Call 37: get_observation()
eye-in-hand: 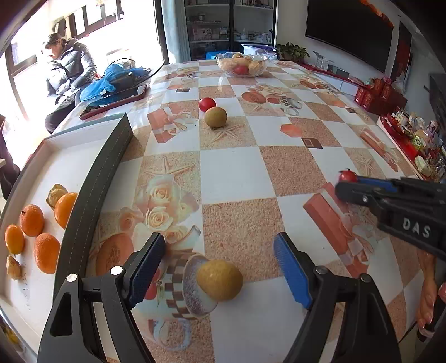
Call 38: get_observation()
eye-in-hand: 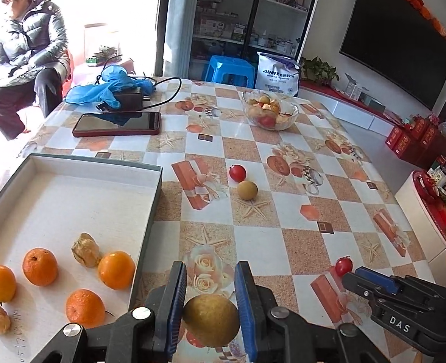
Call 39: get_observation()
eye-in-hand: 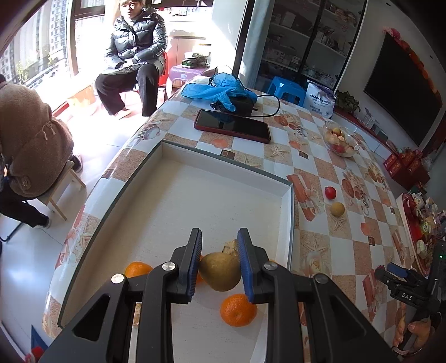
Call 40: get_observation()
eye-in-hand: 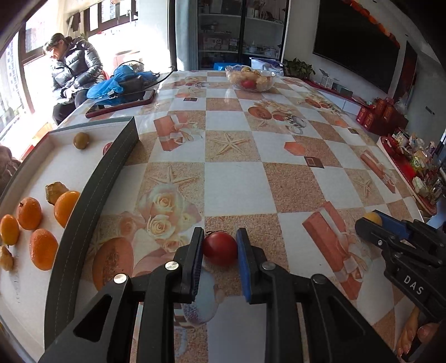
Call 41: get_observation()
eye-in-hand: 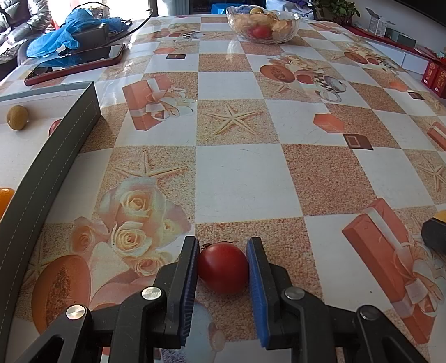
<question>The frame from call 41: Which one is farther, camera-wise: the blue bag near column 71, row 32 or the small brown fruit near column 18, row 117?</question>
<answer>The blue bag</answer>
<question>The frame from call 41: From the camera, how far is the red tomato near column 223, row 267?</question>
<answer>10.3 cm</answer>
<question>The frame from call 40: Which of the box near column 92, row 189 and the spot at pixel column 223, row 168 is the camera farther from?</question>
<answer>The spot at pixel column 223, row 168</answer>
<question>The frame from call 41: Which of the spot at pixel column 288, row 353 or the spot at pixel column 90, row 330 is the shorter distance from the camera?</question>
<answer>The spot at pixel column 90, row 330</answer>
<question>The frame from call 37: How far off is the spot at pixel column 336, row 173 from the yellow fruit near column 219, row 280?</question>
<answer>16.3 cm</answer>
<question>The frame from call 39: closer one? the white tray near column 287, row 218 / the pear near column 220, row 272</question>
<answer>The pear</answer>
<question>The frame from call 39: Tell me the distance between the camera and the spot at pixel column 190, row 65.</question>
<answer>87.9 cm</answer>
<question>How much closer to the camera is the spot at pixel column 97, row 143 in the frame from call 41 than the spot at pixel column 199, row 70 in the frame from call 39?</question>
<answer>70.1 cm</answer>
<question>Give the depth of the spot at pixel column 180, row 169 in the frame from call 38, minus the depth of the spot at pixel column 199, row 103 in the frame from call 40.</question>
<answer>4.7 cm</answer>
